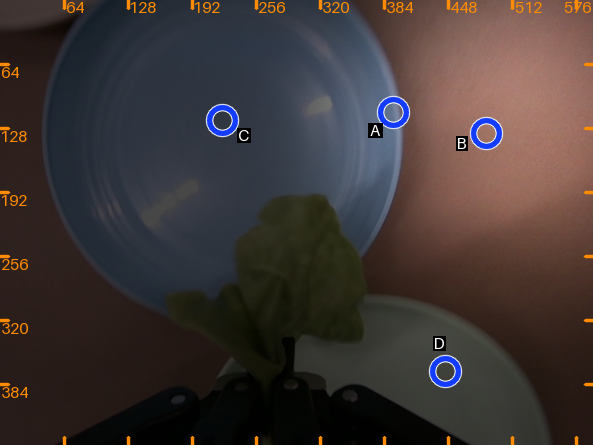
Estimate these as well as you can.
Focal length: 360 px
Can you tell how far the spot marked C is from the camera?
Around 0.21 m.
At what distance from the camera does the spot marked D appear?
Around 0.21 m.
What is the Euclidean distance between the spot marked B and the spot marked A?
Around 0.06 m.
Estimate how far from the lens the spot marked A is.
Around 0.19 m.
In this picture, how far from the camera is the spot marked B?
Around 0.20 m.
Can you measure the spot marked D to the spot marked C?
Around 0.20 m.
